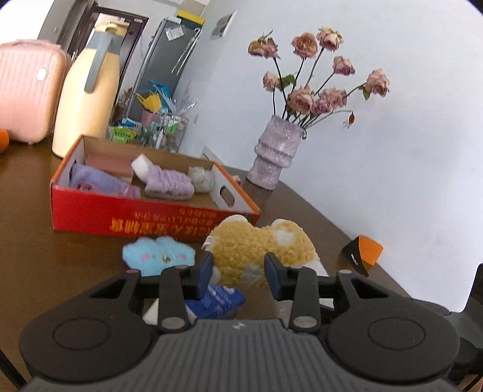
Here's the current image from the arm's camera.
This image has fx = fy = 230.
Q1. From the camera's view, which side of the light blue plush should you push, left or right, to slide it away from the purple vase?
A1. right

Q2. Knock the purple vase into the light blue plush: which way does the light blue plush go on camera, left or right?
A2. left

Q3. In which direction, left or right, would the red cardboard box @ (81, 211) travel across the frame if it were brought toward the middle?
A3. right

